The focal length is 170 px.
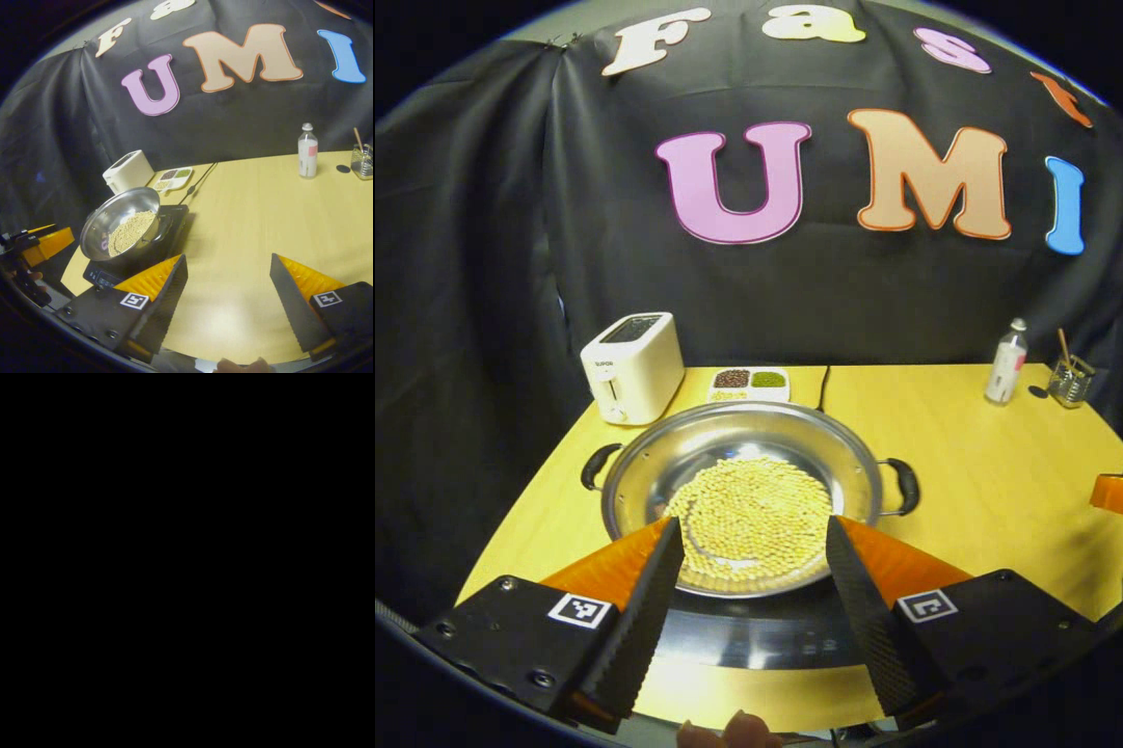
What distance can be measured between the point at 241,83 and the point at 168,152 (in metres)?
0.462

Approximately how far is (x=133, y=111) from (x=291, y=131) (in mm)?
683

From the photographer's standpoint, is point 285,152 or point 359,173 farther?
point 285,152

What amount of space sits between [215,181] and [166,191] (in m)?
0.207

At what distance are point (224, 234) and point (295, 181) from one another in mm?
304

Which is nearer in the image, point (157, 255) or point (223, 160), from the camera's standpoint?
point (157, 255)

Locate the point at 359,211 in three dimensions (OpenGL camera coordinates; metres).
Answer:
(0.425, -0.074, -0.242)

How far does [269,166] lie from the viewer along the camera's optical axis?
22.52 inches

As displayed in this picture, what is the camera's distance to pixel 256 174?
559 mm

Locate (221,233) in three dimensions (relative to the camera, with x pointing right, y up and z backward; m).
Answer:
(0.084, -0.137, -0.404)

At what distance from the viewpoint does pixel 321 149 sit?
0.508 m

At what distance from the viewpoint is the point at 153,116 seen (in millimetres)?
656

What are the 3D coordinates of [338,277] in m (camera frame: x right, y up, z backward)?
(0.267, -0.199, -0.164)

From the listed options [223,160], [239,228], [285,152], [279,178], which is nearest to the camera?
[239,228]

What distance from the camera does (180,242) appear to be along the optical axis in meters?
0.434

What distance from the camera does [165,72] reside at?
50.8cm

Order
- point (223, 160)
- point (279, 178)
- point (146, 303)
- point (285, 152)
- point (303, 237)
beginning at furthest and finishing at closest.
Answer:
point (223, 160) > point (285, 152) > point (279, 178) > point (303, 237) > point (146, 303)

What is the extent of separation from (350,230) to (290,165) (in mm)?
373

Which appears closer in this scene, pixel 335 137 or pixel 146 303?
pixel 146 303

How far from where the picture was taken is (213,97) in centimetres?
54.2

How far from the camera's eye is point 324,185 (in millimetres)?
377

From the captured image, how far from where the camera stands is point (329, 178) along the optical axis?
38.9 centimetres

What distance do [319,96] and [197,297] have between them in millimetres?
795
